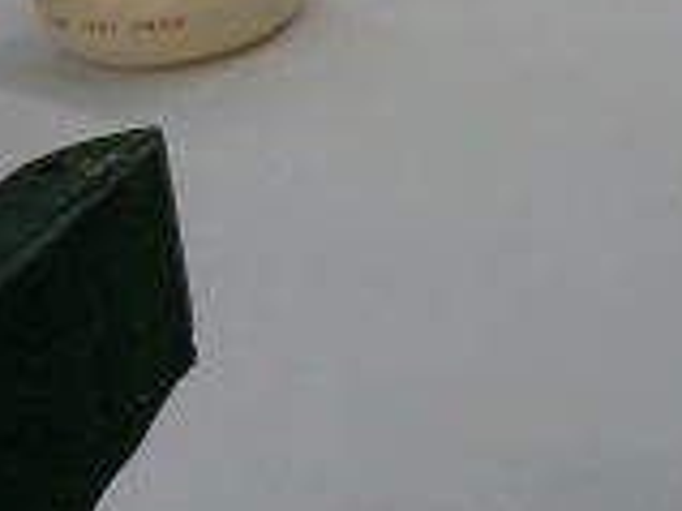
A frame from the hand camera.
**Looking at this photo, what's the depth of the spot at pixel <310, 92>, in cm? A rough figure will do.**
33 cm

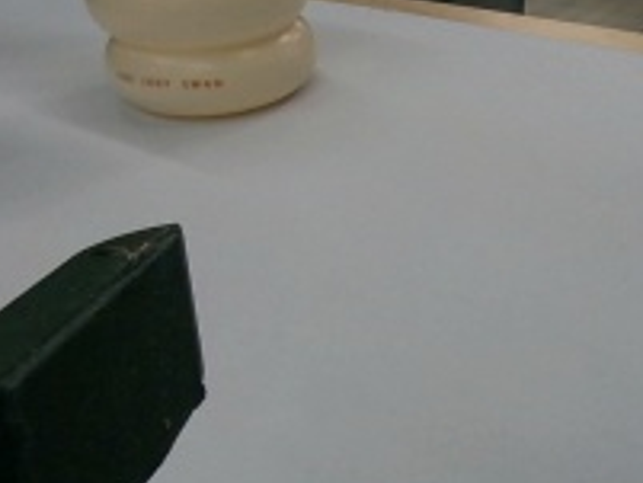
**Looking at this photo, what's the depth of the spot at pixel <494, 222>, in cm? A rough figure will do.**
25 cm

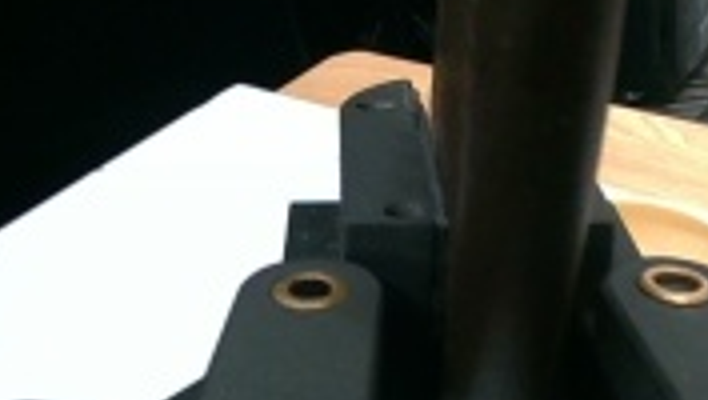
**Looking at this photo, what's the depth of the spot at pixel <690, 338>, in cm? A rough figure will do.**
7 cm

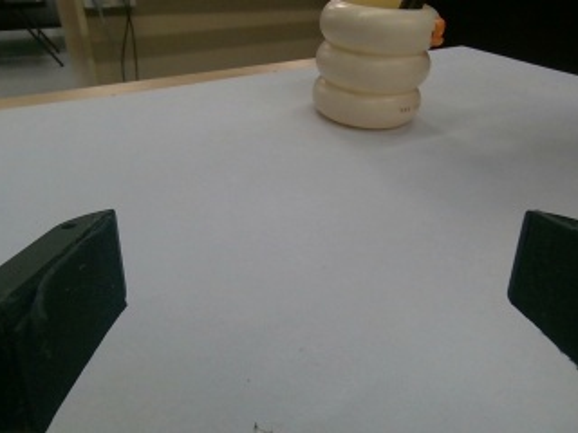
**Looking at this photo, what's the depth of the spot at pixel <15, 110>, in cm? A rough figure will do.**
34 cm

